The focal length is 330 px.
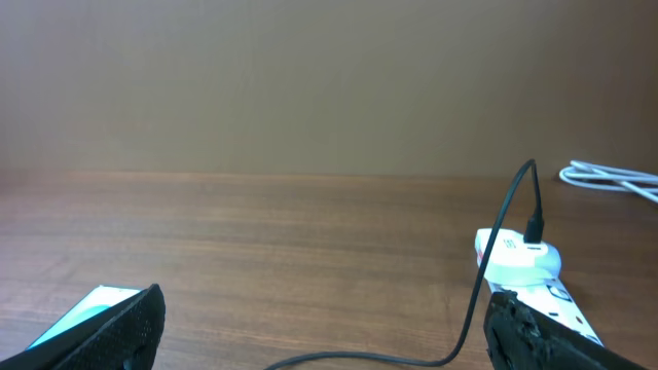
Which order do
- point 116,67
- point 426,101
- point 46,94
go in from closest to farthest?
point 426,101 < point 116,67 < point 46,94

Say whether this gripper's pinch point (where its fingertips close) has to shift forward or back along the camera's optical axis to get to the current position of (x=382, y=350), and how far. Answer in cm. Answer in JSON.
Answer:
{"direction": "forward", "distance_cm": 20.1}

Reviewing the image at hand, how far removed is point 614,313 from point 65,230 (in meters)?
0.708

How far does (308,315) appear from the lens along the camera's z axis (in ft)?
1.106

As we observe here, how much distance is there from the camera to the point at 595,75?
1.714 feet

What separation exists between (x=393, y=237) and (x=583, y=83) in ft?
1.331

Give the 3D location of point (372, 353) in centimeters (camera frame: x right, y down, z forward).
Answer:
(4.2, 14.9, 29.4)

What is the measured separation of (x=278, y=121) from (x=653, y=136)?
640 millimetres

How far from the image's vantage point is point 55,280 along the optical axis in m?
0.402

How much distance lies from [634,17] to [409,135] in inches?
14.06

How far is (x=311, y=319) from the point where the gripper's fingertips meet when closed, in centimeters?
25.7

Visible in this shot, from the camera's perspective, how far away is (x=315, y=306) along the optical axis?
0.347m

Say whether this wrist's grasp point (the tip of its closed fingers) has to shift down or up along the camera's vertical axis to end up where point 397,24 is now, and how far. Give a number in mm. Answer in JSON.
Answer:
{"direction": "up", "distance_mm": 289}

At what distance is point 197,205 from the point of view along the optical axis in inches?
22.27

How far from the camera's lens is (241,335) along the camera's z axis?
317 mm

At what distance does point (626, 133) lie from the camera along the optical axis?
1.817 ft

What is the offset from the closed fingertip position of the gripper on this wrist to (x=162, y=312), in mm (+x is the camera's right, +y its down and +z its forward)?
(-46, 2, 0)

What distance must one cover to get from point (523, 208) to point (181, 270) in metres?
0.498

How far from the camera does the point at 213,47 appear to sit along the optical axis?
22.89 inches

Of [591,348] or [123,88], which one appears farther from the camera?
[123,88]

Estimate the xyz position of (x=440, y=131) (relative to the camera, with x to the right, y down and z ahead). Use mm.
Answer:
(205, -95, 594)

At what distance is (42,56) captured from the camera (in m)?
0.630

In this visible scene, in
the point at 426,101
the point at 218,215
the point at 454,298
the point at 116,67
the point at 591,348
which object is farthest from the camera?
the point at 116,67

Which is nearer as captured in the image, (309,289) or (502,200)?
(309,289)

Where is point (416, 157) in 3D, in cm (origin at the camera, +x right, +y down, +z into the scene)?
(17.0, -4.9, 62.1)

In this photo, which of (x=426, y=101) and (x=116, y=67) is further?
(x=116, y=67)

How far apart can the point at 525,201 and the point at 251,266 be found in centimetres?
43.1
